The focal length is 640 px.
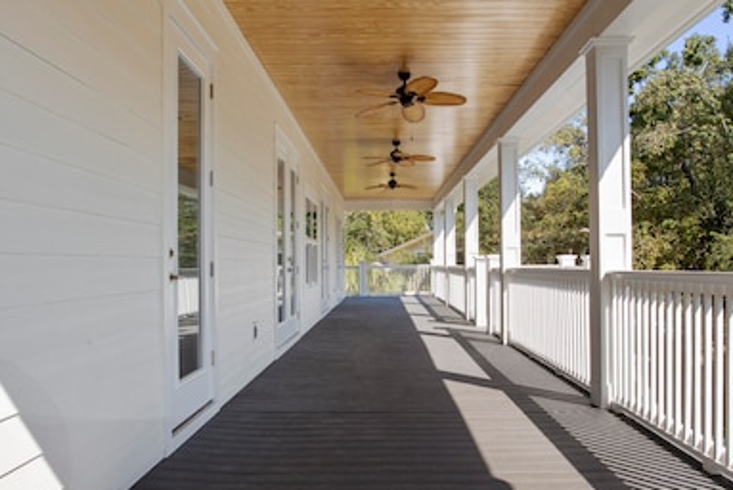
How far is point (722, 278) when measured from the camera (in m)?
2.78

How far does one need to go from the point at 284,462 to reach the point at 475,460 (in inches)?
36.7

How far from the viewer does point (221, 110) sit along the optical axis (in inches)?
173

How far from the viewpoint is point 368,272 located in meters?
20.0

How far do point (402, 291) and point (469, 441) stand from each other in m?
16.9

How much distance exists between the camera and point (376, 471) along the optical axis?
289cm

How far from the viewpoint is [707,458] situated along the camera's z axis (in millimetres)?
2816

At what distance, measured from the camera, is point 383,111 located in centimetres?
709

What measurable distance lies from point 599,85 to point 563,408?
2153 millimetres

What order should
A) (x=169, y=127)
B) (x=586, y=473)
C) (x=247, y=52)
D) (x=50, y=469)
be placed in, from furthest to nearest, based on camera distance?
(x=247, y=52) → (x=169, y=127) → (x=586, y=473) → (x=50, y=469)

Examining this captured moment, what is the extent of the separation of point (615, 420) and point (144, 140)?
10.1 ft

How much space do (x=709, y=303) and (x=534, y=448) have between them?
1.11m

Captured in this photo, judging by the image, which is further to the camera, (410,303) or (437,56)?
(410,303)

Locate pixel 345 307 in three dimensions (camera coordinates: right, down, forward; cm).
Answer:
(-45, 139, 1410)

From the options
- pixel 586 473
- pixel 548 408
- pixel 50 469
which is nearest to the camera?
pixel 50 469

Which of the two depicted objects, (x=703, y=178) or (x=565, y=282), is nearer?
(x=565, y=282)

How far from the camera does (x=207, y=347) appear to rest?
12.9ft

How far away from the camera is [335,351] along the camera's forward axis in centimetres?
704

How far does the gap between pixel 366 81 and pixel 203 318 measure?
3088mm

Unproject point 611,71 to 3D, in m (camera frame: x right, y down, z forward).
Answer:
(1.62, -1.13, 4.31)

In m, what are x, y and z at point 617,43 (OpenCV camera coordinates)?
(1.63, -1.30, 4.24)

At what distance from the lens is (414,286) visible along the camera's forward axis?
2000 centimetres

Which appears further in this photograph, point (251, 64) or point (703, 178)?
point (703, 178)
